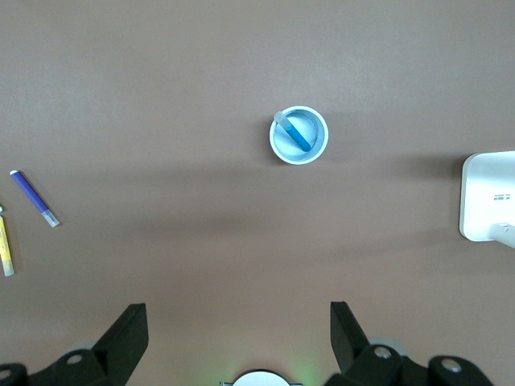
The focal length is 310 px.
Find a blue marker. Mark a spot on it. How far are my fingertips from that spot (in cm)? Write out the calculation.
Where the fingertips would meet: pixel (238, 307), depth ≈ 16.4 cm
Blue marker: pixel (18, 177), depth ≈ 60.6 cm
Forward = object depth - fingertip depth = 60.6 - 16.4 = 44.2 cm
Right of the fingertips ≈ -46.2 cm
Down from the fingertips ≈ -9.3 cm
Total distance = √(forward² + right² + down²) = √(44.2² + (-46.2)² + (-9.3)²) = 64.6 cm
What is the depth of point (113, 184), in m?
0.609
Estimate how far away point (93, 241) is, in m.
0.639
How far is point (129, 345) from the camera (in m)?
0.129
